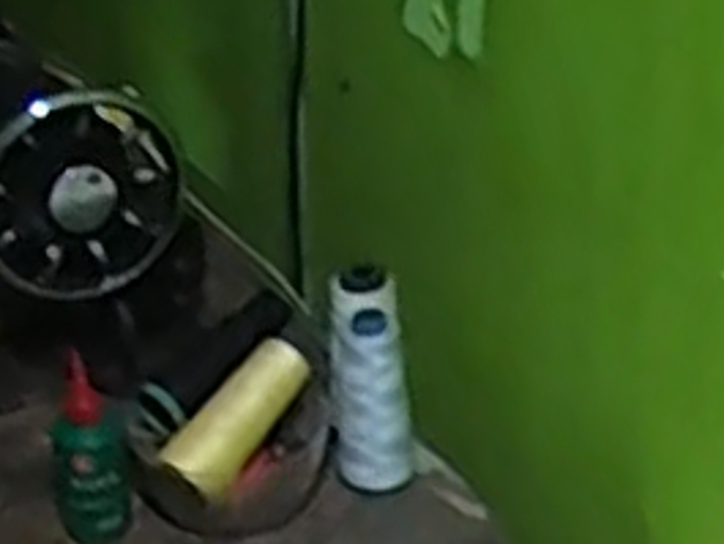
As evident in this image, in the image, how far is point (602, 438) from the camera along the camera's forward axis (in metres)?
0.913

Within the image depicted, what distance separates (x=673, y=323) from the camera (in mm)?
818

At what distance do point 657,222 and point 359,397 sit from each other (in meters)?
0.215

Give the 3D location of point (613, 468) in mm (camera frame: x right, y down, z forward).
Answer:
(138, 108, 911)

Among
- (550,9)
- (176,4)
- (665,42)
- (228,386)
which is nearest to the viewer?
(665,42)

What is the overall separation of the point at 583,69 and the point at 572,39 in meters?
0.017

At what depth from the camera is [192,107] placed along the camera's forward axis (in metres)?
1.303

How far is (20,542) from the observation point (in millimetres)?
948

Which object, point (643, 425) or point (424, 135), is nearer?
point (643, 425)

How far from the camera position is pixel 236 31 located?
1278mm

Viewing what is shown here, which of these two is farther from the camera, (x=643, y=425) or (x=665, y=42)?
(x=643, y=425)

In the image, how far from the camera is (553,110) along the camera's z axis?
88.5cm

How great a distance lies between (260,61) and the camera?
4.242 feet

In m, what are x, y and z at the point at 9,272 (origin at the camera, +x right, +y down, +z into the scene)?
(-0.216, 0.000, 0.975)

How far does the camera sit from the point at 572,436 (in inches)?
37.03

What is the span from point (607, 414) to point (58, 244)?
340 millimetres

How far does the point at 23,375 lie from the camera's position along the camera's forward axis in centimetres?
102.1

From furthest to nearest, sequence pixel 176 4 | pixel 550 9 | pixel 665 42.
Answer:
1. pixel 176 4
2. pixel 550 9
3. pixel 665 42

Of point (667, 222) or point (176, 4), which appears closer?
point (667, 222)

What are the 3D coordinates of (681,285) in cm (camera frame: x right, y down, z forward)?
(15.5, 0.6, 80.7)

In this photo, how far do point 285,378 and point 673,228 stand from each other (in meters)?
0.266

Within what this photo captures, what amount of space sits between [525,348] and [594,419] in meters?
0.069

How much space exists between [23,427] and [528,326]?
31.9 centimetres
